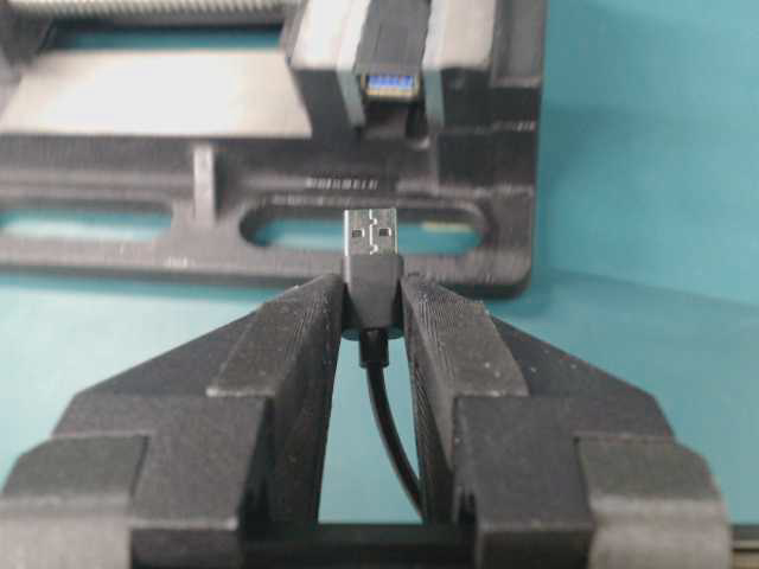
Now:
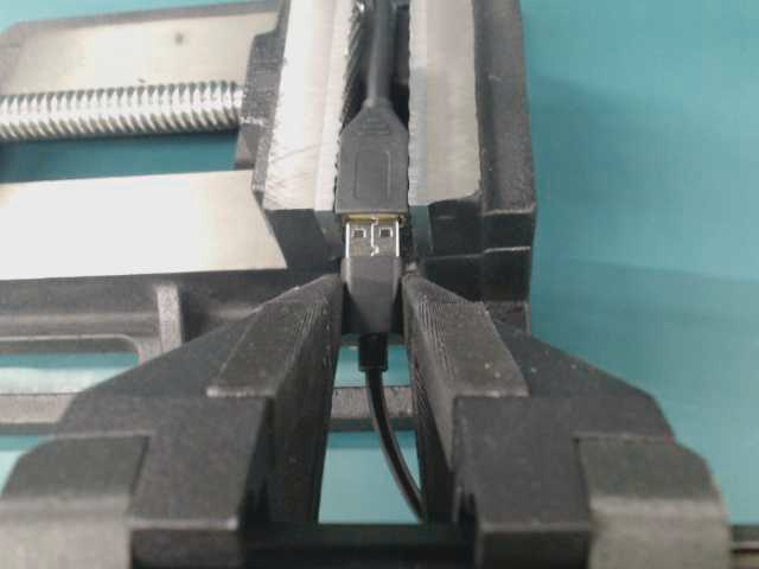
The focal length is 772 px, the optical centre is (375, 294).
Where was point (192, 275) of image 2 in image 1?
[226, 141]
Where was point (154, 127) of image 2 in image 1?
[206, 10]
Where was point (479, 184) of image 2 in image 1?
[490, 51]
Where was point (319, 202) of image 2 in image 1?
[342, 61]
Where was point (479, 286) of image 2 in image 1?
[488, 165]
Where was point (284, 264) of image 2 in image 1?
[308, 131]
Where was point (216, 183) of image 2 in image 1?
[254, 61]
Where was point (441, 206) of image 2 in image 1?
[452, 73]
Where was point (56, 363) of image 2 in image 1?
[101, 220]
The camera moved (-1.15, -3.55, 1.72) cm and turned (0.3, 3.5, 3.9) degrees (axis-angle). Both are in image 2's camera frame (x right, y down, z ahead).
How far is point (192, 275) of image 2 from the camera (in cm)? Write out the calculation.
Match in image 1: (226, 141)
Lens distortion: small
With the camera's turn undone = (226, 141) rotated by (-0.3, -3.5, -3.9) degrees = (167, 155)
Parallax in y = 155 - 275 = -120 px
Pixels from centre = 155 - 294 = -139 px
Depth = (focal length × move down - pixels from centre × move ahead) / parallax = (772 × (-3.55) - (-139) × 1.72) / (-120) = (-2740.6 - (-239.08)) / (-120) = -2501.52 / (-120) = 20.8 cm
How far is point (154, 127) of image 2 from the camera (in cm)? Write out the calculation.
Match in image 1: (206, 10)
Lens distortion: small
With the camera's turn undone = (206, 10) rotated by (-0.3, -3.5, -3.9) degrees = (137, 24)
Parallax in y = 24 - 127 = -103 px
Pixels from centre = 24 - 294 = -270 px
Depth = (focal length × move down - pixels from centre × move ahead) / parallax = (772 × (-3.55) - (-270) × 1.72) / (-103) = (-2740.6 - (-464.4)) / (-103) = -2276.2 / (-103) = 22.1 cm
